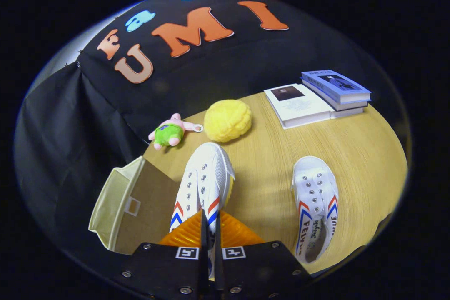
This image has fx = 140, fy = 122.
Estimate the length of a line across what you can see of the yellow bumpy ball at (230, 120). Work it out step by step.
Real span ~ 14.5 cm
Opposite edges: (203, 120), (251, 120)
Span in the image = 251 - 203 = 48 px
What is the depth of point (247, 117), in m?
0.372
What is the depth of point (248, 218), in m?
0.246
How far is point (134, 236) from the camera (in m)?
0.175
